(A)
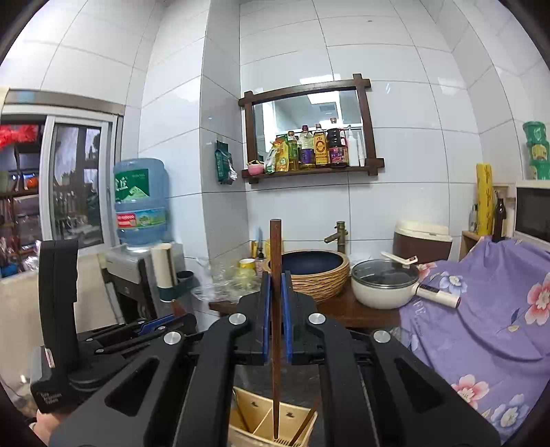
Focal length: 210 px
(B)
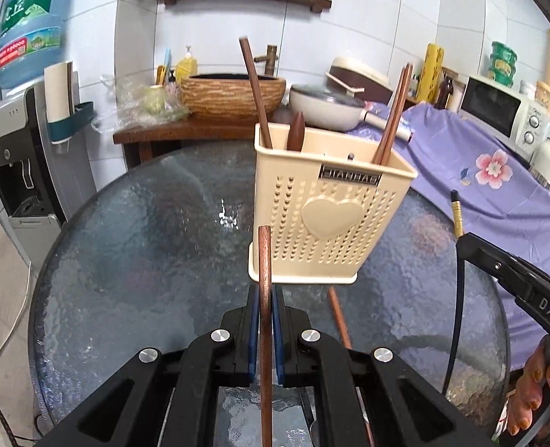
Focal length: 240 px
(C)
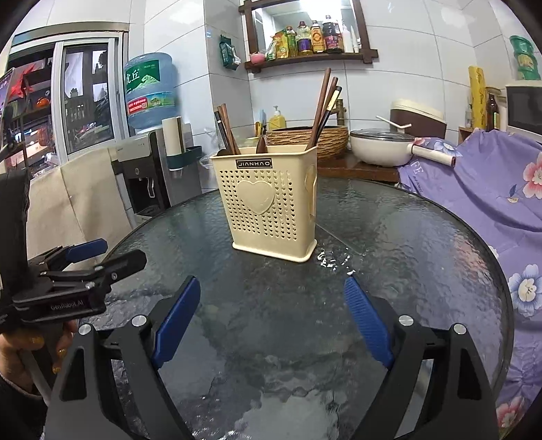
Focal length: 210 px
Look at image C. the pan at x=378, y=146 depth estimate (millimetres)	668
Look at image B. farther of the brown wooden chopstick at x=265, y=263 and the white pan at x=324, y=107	white pan
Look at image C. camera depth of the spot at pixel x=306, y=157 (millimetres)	239
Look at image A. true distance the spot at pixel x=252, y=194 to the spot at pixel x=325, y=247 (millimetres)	523
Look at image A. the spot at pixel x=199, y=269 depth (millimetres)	933
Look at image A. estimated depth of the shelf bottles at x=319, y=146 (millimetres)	989
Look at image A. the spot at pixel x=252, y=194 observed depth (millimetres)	1238
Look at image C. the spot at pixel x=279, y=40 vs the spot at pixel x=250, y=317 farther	spot at pixel x=279, y=40
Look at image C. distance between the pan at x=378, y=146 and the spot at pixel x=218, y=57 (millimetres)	877
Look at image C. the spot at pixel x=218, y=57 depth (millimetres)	825
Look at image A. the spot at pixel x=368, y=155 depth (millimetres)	957
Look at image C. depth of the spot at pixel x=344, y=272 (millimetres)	271
